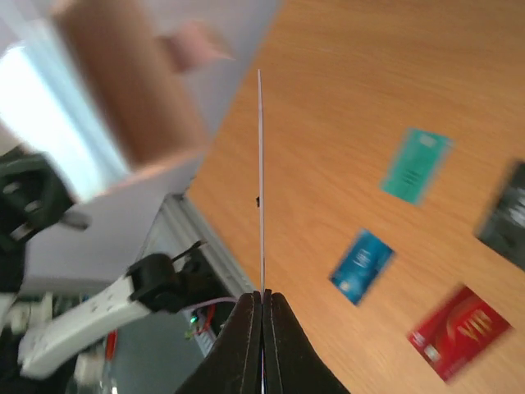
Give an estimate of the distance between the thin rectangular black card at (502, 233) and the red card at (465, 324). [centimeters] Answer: 9.5 cm.
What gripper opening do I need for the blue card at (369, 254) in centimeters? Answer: 4.6 cm.
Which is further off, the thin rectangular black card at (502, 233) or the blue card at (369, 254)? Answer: The blue card.
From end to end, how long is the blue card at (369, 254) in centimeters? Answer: 8.4 cm.
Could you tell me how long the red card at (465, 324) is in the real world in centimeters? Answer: 8.2 cm.
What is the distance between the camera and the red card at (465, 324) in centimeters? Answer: 31.1 cm.
